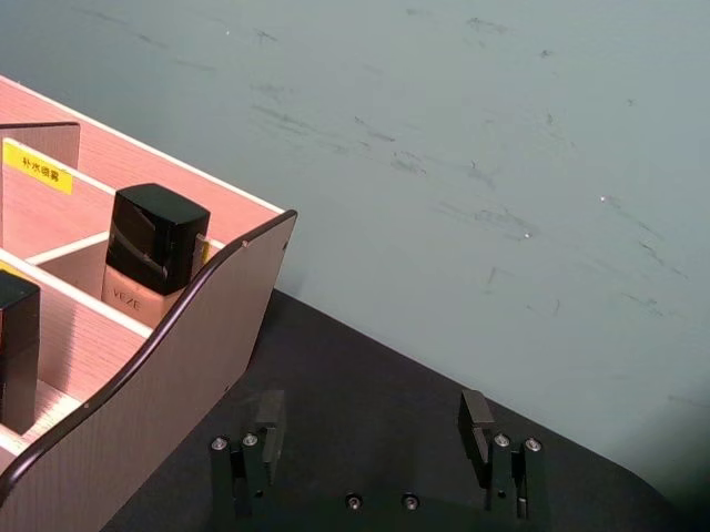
Can you tell how far pixel column 292, row 58 is from the camera? (in mm) Format: JSON
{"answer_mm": 384}
Need to know the nearer one: pixel column 391, row 457 or pixel column 318, row 334. Format: JSON
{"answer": "pixel column 391, row 457"}
In this picture, how far from the camera is pixel column 288, row 316? (in mm) Format: JSON
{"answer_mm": 421}
I need to know: is pixel column 678, row 399 over 1000 mm from the camera? Format: JSON
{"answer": false}
does pixel column 323, row 319 sit further than 300 mm away from the lens
Format: JSON
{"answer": true}
